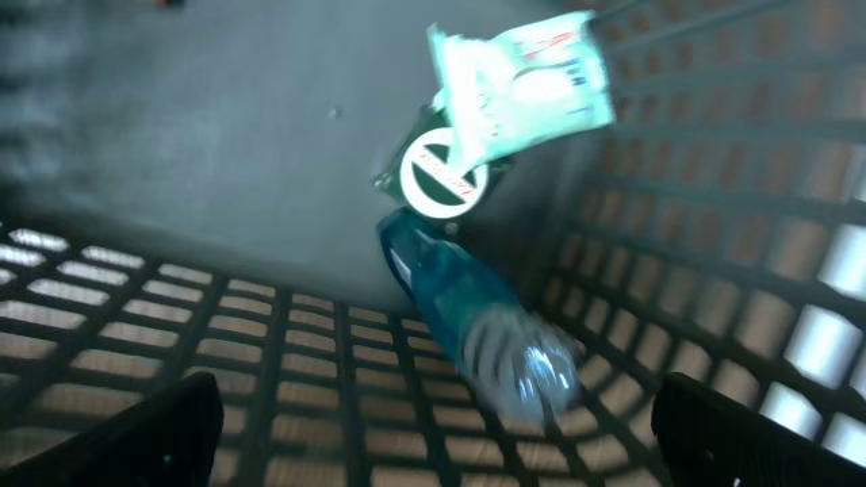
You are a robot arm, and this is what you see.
distance gripper fingertips→the pale green soft wipes packet? Reply in plain English. The pale green soft wipes packet is located 23.6 cm from the end effector's fingertips.
